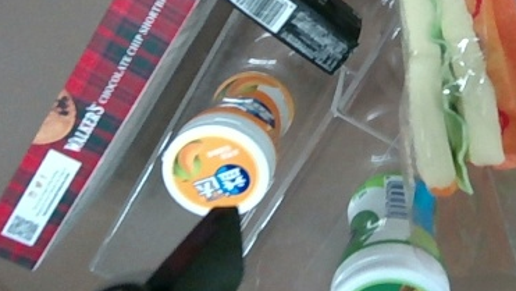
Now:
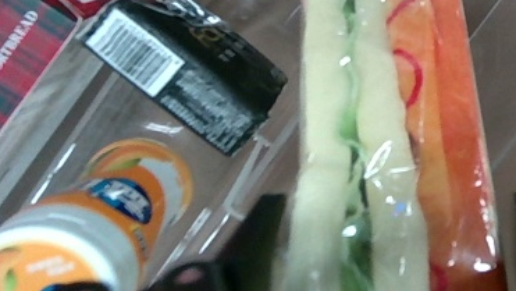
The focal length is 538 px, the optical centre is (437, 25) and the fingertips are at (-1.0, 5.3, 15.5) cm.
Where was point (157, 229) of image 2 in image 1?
[278, 133]
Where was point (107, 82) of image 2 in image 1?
[223, 30]
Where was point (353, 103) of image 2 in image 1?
[438, 17]
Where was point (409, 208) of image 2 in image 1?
[482, 77]
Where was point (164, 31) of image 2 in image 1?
out of view
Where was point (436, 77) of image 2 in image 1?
out of view
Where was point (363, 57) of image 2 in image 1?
out of view
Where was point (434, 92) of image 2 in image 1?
[490, 7]
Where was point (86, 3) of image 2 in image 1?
out of view
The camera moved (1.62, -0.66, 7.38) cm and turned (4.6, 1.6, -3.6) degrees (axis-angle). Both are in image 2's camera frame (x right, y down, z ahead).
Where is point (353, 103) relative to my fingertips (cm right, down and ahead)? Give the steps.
Match in image 1: (438, 17)
Lens distortion: small
Corrected for the turn = (438, 17) rotated by (-4.6, -1.6, 3.6) degrees = (422, 60)
Parallax in x = 422 − 353 = 69 px
Pixels from centre = 422 − 437 = -15 px
Depth = (focal length × move right − pixels from centre × move ahead) / parallax = (538 × 1.62 − (-15) × 7.38) / 69 = (871.56 − (-110.7)) / 69 = 982.26 / 69 = 14.2 cm
Right of the camera = (x − centre x) × depth / focal length = (353 − 437) × 14.2 / 538 = -2.2 cm
Down from the camera = (y − centre y) × depth / focal length = (103 − 25) × 14.2 / 538 = 2.1 cm
From the fingertips = (right, down, depth) − fingertips = (-2.2, 2.1, 14.2) − (-1.0, 5.3, 15.5) = (-1.2, -3.2, -1.3) cm
Would closing now pinch that exact spot? no
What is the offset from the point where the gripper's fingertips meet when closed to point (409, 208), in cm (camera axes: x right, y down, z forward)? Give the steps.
Match in image 1: (482, 77)
Lens distortion: small
Corrected for the turn = (482, 77) rotated by (-4.6, -1.6, 3.6) degrees = (463, 123)
Parallax in y = 123 − 208 = -85 px
Pixels from centre = 123 − 25 = 98 px
Depth = (focal length × move down − pixels from centre × move ahead) / parallax = (538 × (-0.66) − 98 × 7.38) / (-85) = (-355.08 − 723.24) / (-85) = -1078.32 / (-85) = 12.7 cm
Right of the camera = (x − centre x) × depth / focal length = (409 − 437) × 12.7 / 538 = -0.7 cm
Down from the camera = (y − centre y) × depth / focal length = (208 − 25) × 12.7 / 538 = 4.3 cm
From the fingertips = (right, down, depth) − fingertips = (-0.7, 4.3, 12.7) − (-1.0, 5.3, 15.5) = (0.3, -1.0, -2.8) cm
Would closing now pinch that exact spot? maybe
